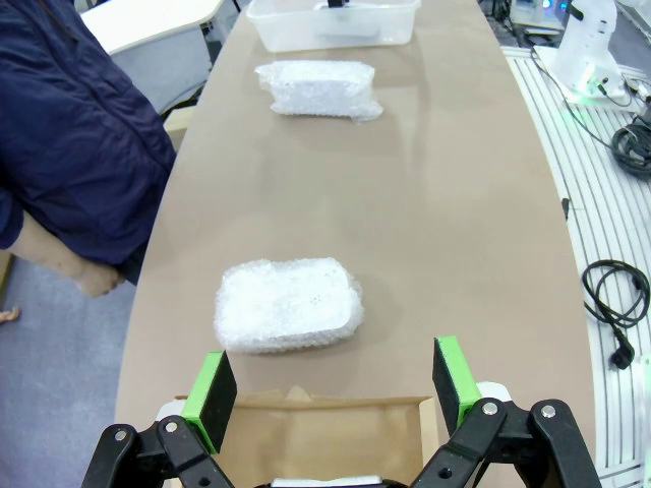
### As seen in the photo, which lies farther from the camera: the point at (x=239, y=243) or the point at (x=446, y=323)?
Farther: the point at (x=239, y=243)

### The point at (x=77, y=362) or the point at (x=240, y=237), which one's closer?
Closer: the point at (x=240, y=237)

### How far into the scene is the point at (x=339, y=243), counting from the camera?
Roughly 46.7 centimeters.

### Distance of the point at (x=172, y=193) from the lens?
I'd say 54.3 centimeters.

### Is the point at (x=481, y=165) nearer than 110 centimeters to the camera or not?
Yes

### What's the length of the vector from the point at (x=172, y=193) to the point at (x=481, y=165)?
It's about 47.1 centimeters.

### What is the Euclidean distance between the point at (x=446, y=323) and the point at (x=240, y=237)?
It comes to 28.6 centimeters.

